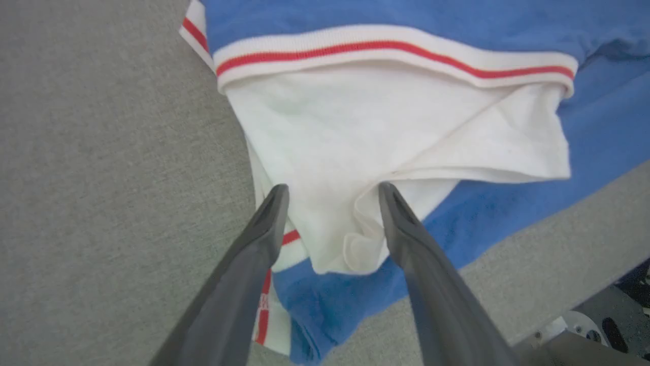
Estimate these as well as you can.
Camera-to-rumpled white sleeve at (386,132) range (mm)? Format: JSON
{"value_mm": 118}
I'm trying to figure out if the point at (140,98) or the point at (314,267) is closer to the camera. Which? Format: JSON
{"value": "point at (314,267)"}
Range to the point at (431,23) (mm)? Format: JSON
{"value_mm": 126}
